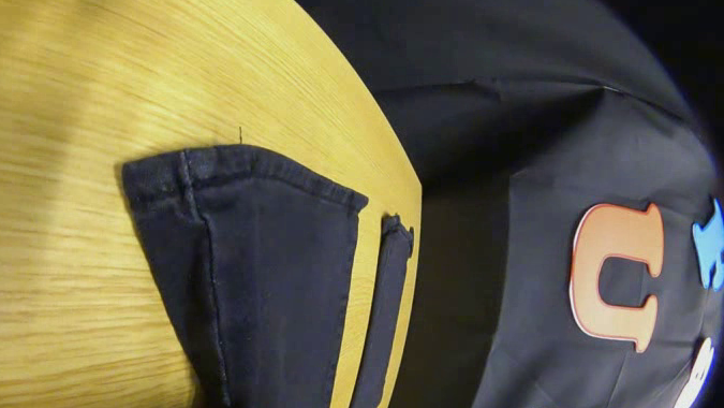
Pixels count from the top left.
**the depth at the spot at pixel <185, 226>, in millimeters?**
about 96 mm

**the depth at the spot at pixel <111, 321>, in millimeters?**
about 70 mm

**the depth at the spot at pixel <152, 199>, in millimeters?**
about 87 mm

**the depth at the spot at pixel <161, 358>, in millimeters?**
about 86 mm

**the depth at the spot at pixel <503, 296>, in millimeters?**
about 587 mm

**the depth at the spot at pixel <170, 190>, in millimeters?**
about 91 mm

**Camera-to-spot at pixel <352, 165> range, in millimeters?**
about 268 mm

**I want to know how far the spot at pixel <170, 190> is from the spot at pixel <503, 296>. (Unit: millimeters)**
about 622 mm

